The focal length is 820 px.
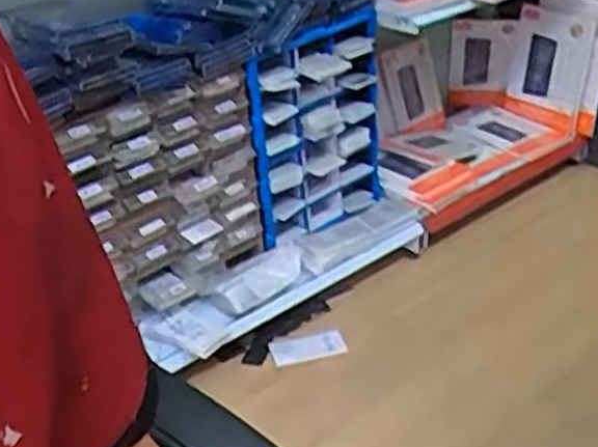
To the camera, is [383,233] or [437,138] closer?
[383,233]

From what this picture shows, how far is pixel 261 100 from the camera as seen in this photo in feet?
5.53

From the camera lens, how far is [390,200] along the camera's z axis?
6.580ft

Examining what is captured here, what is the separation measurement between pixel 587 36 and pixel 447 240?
2.225ft

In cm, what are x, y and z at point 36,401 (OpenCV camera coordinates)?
(-8.9, 6.1, 27.9)

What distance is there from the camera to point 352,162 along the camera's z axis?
188.5 cm

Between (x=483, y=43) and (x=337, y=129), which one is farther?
(x=483, y=43)

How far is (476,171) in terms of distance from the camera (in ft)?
6.79

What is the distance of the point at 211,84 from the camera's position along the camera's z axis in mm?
1575

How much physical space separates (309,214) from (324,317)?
256 mm

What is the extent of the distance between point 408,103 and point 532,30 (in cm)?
39.9

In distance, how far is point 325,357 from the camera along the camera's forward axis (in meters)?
1.69

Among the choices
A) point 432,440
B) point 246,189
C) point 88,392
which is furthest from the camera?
point 246,189

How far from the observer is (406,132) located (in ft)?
7.44

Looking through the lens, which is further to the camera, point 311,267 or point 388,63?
point 388,63

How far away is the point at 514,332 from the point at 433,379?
0.24 metres

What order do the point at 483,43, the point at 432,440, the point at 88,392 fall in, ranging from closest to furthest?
the point at 88,392 → the point at 432,440 → the point at 483,43

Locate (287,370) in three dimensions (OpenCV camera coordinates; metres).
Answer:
(-0.024, 0.301, 1.673)

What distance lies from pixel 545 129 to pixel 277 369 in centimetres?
111.5

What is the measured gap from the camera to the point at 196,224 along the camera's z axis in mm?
1648

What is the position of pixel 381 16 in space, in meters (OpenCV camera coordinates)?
(0.184, -0.464, 1.850)

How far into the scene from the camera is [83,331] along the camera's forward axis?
322mm

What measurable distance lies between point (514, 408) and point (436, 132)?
3.062 ft
